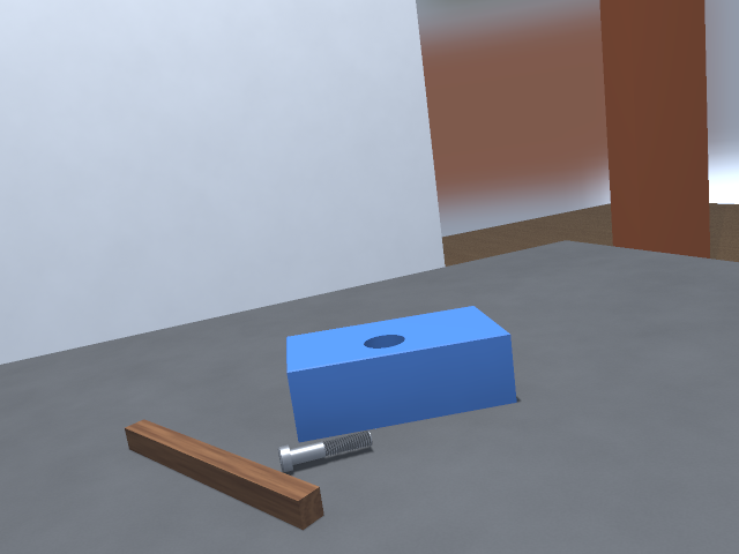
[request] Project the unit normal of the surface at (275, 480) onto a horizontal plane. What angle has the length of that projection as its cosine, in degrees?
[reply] about 90°
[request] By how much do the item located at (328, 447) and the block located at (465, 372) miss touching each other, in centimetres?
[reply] about 1.4 cm
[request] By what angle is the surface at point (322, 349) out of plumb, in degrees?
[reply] about 90°
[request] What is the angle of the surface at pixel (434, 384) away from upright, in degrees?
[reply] about 0°
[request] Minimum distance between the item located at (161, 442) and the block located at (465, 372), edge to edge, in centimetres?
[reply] about 3.0 cm
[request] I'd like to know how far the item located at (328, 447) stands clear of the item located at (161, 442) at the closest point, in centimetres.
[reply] about 0.9 cm
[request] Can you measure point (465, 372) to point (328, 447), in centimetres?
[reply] about 6.5 cm
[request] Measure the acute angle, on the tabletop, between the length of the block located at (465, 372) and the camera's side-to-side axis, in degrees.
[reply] about 8°
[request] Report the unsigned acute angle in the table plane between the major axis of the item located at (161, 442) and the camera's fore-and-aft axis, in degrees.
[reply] about 47°
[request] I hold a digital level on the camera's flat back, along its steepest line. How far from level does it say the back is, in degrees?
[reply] about 78°
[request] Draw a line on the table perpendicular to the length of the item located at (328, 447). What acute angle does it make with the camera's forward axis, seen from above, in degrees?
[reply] about 15°
